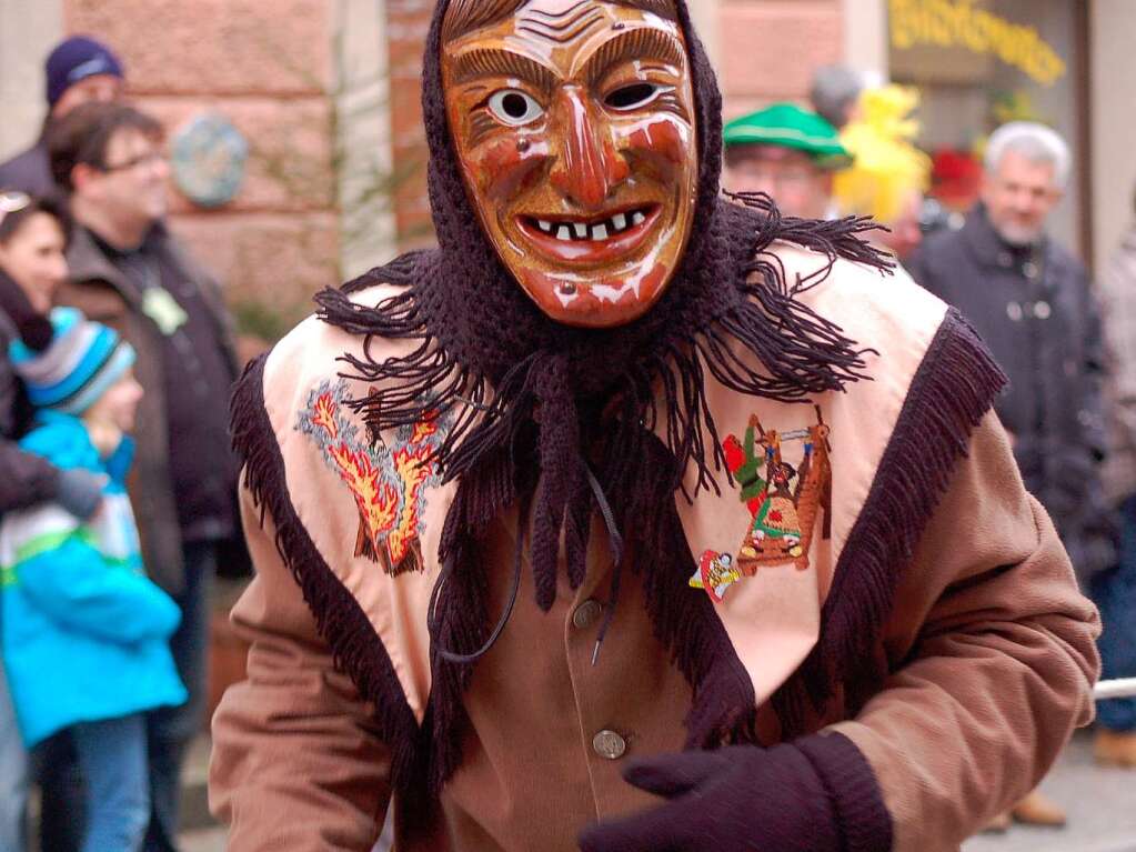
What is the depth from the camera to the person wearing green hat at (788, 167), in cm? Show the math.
Edges: (724, 160), (851, 160)
Real size across the view ~ 32.9 cm
Size in the image = 851 - 724 = 127 px
Focal length ~ 1750 px
Depth = focal length * real size / size in the image = 1750 * 32.9 / 127 = 453.3 cm
